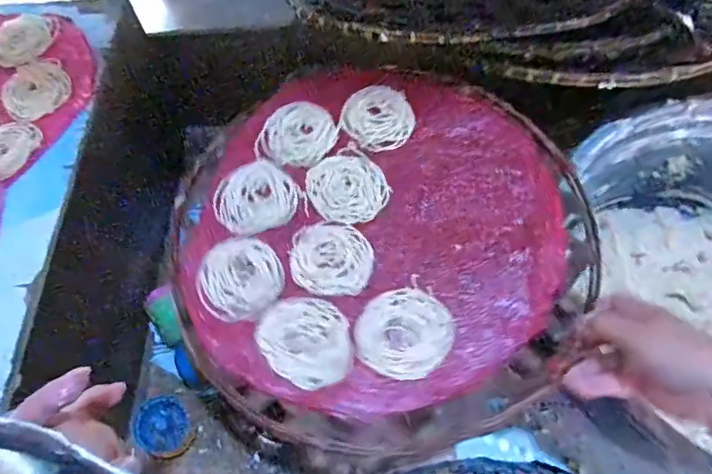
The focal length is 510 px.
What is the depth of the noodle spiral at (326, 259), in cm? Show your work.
Edge pixels: (289, 259), (374, 259)
True size ≈ 7.8 cm
Apparent size = 374 - 289 = 85 px
Distance from the camera = focal length · true size / apparent size = 510 · 7.8 / 85 = 46.8 cm
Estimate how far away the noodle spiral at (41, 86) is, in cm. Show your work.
Edge pixels: (3, 105), (67, 73)
True size ≈ 7.8 cm
Apparent size = √((67 - 3)² + (105 - 73)²) = 72 px
Distance from the camera = focal length · true size / apparent size = 510 · 7.8 / 72 = 55.2 cm
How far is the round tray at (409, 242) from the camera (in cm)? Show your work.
Edge pixels: (165, 266), (600, 263)
True size ≈ 40.9 cm
Apparent size = √((600 - 165)² + (266 - 263)²) = 435 px
Distance from the camera = focal length · true size / apparent size = 510 · 40.9 / 435 = 48.0 cm
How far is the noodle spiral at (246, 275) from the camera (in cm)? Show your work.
Edge pixels: (196, 278), (285, 278)
True size ≈ 8.1 cm
Apparent size = 285 - 196 = 89 px
Distance from the camera = focal length · true size / apparent size = 510 · 8.1 / 89 = 46.4 cm
